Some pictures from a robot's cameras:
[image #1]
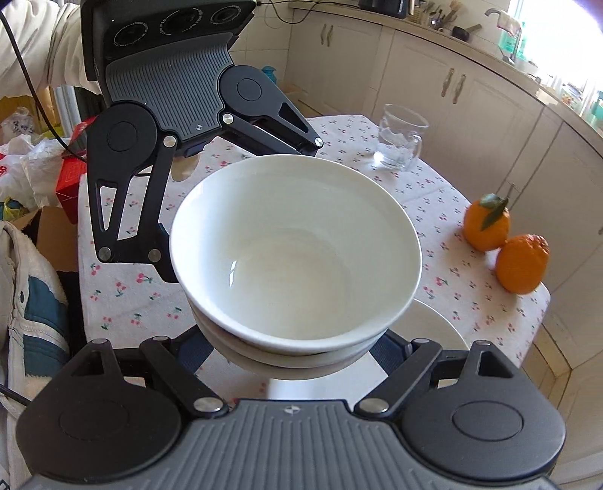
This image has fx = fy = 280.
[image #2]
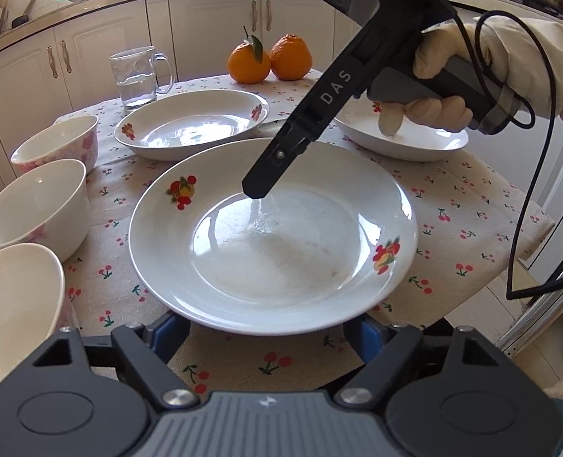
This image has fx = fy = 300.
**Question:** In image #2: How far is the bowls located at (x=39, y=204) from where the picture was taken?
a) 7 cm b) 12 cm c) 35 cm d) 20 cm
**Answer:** d

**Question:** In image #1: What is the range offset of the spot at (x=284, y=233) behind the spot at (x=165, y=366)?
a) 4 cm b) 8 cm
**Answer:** b

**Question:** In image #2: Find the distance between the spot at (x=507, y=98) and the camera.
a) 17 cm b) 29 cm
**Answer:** a

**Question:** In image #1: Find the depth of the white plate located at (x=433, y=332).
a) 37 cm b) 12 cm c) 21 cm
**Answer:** c

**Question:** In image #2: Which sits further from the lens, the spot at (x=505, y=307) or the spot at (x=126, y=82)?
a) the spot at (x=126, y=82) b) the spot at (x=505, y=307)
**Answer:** b

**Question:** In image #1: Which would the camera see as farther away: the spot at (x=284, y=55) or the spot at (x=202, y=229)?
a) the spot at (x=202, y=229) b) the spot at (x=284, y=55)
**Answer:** b

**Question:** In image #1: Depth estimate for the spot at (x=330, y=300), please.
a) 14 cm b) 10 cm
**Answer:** a

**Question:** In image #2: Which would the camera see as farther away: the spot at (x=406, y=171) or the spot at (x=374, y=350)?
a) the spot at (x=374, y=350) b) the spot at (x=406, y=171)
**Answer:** b

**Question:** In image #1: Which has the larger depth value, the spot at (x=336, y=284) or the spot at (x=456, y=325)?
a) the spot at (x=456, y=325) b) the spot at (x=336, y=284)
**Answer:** a

